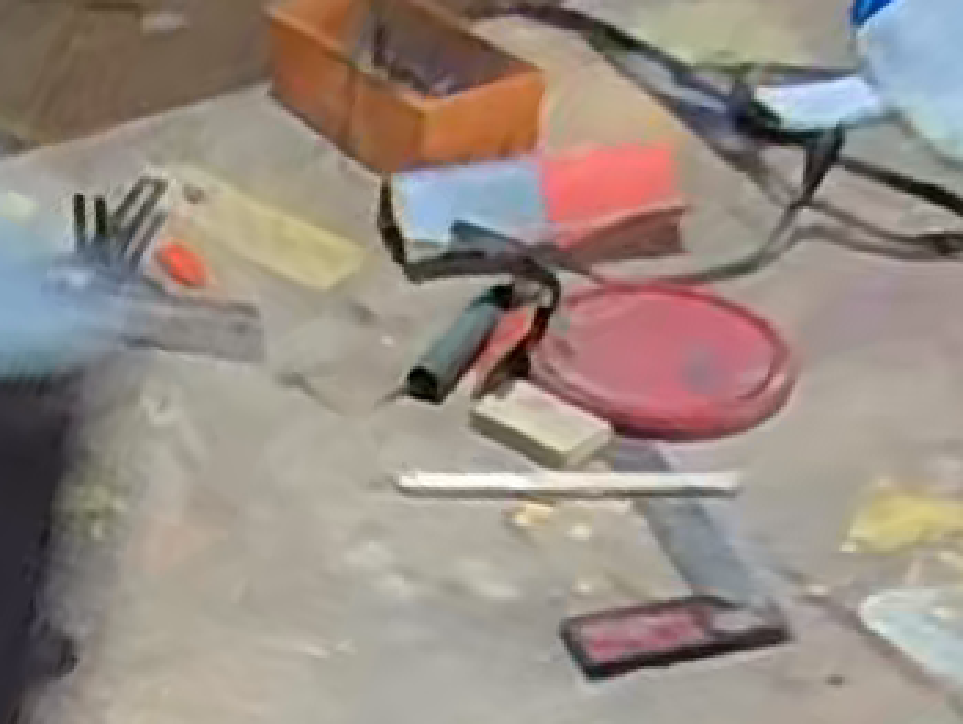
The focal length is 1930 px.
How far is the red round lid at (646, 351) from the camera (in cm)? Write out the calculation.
Opposite edges: (532, 344), (790, 396)
True size ≈ 17.5 cm
Size in pixels = √((790 − 532)² + (396 − 344)²) = 263 px
Distance from the camera = focal length × true size ÷ size in pixels = 1930 × 17.5 ÷ 263 = 128.4 cm
